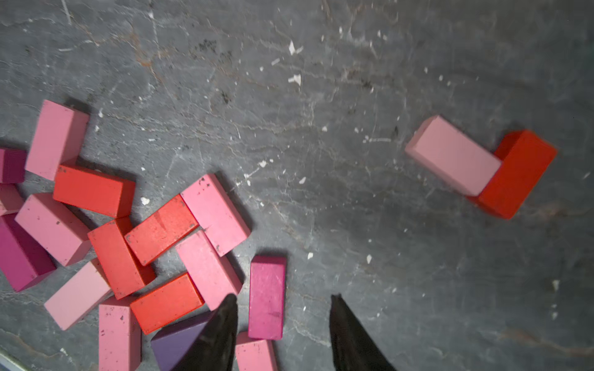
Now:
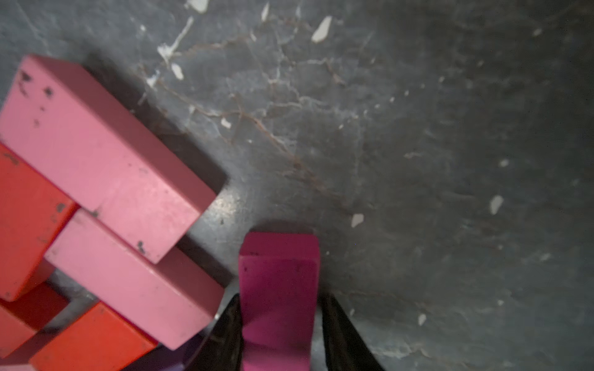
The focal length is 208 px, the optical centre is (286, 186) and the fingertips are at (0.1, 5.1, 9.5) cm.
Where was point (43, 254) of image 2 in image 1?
[173, 244]
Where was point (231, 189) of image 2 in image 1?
[257, 231]
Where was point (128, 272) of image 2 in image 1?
[207, 259]
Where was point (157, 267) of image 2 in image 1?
[220, 259]
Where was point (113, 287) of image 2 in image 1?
[197, 266]
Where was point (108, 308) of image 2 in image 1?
[189, 277]
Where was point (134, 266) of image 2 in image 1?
[209, 257]
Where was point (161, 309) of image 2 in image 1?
[214, 282]
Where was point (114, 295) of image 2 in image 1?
[195, 270]
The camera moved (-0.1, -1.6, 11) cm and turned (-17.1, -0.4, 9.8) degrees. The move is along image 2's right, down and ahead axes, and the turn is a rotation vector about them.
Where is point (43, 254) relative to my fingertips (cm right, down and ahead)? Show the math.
Same point in image 1: (173, 244)
Lens distortion: small
With the camera's turn undone = (173, 244) rotated by (17.1, 0.4, -9.8) degrees = (186, 198)
Shift in x = 186 - 43 = 143 px
Pixels from centre = 186 - 286 = -100 px
Depth = (focal length × move right - pixels from centre × move ahead) / shift = (208 × (-0.1) - (-100) × 11) / 143 = (-20.8 - (-1100)) / 143 = 1079.2 / 143 = 7.5 cm
Right of the camera ≈ -8.7 cm
Down from the camera ≈ 2.3 cm
From the fingertips = (right, down, depth) - fingertips = (-8.7, 2.3, 7.5) - (0.1, 5.1, 9.5) = (-8.8, -2.8, -2.0) cm
Would the fingertips close on that exact spot? no
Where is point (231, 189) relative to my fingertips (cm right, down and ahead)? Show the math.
Same point in image 1: (257, 231)
Lens distortion: small, but non-square pixels can throw off triangulation
Estimated depth ≈ 8.1 cm
Right of the camera = (x - centre x) × depth / focal length = (231 - 286) × 8.1 / 208 = -2.1 cm
Down from the camera = (y - centre y) × depth / focal length = (189 - 186) × 8.1 / 208 = 0.1 cm
From the fingertips = (right, down, depth) - fingertips = (-2.1, 0.1, 8.1) - (0.1, 5.1, 9.5) = (-2.2, -5.0, -1.4) cm
Would the fingertips close on that exact spot? no
